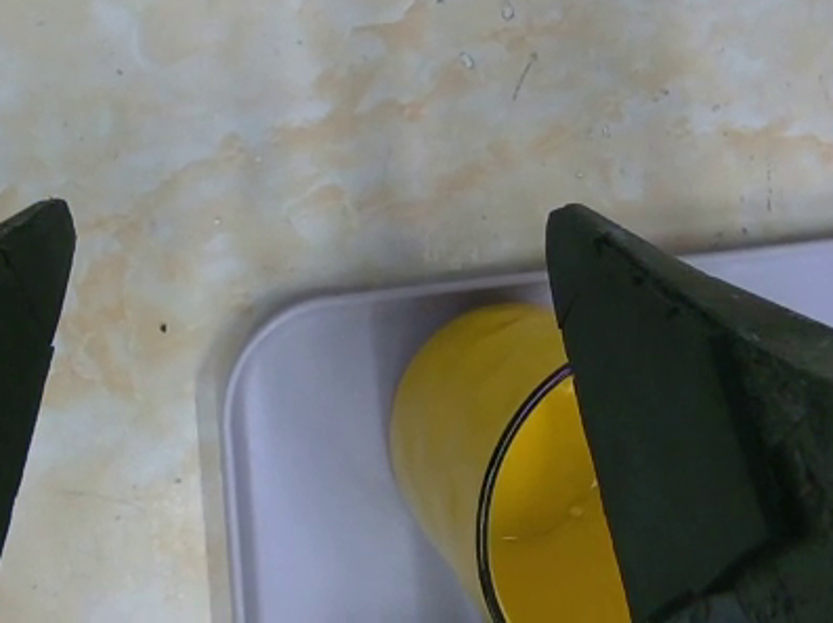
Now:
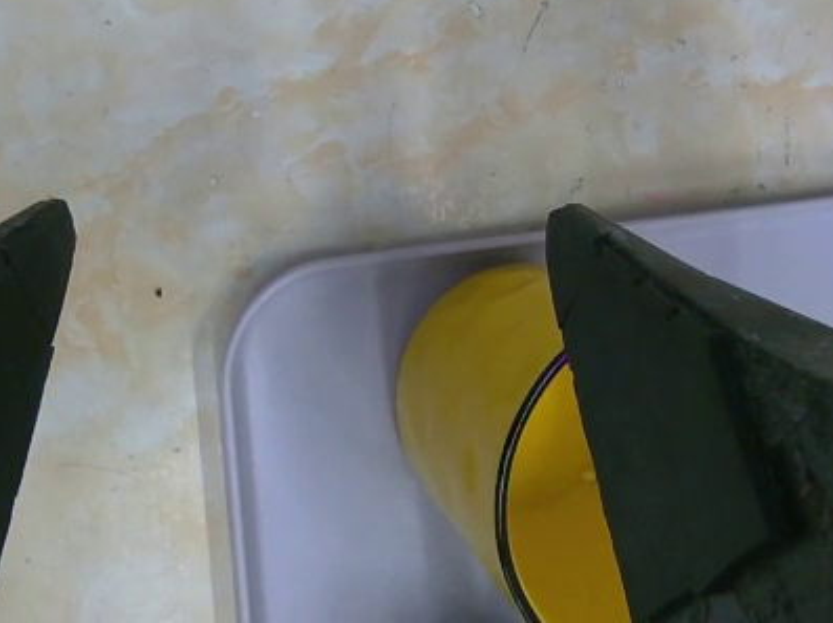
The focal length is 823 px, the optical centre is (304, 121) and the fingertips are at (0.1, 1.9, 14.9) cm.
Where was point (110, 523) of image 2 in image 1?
[113, 551]
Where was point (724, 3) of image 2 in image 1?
[706, 55]
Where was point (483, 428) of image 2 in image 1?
[468, 459]
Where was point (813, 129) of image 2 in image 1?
[794, 175]
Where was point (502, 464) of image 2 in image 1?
[483, 491]
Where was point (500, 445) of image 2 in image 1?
[482, 473]
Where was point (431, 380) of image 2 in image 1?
[420, 416]
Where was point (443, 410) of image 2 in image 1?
[431, 443]
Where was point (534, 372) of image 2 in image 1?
[515, 402]
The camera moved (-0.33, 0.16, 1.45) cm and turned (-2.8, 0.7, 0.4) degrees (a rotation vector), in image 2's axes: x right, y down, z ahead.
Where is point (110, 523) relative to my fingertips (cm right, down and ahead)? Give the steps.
In image 1: (113, 551)
Lens distortion: small, but the shift is too small to rely on once the turn is undone
Depth by eye ≈ 24.0 cm
Right of the camera ≈ -5.7 cm
Down from the camera ≈ 11.9 cm
From the fingertips = (right, down, depth) - fingertips = (-5.7, 11.9, 24.0) - (0.1, 1.9, 14.9) = (-5.8, 10.0, 9.1) cm
Would the fingertips close on that exact spot? no
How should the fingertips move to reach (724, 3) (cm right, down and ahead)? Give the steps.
In image 1: (706, 55)
Lens distortion: small
With the camera's turn undone = (706, 55) rotated by (2.8, -0.7, -0.4) degrees = (695, 12)
Disparity in x = 695 - 724 = -29 px
Pixels from centre = 695 - 304 = 391 px
Depth = (focal length × move right - pixels from centre × move ahead) / disparity = (823 × (-0.33) - 391 × 1.45) / (-29) = (-271.59 - 566.95) / (-29) = -838.54 / (-29) = 28.9 cm
Right of the camera ≈ 14.9 cm
Down from the camera ≈ -4.2 cm
From the fingertips = (right, down, depth) - fingertips = (14.9, -4.2, 28.9) - (0.1, 1.9, 14.9) = (14.8, -6.1, 14.0) cm
Would the fingertips close on that exact spot? no
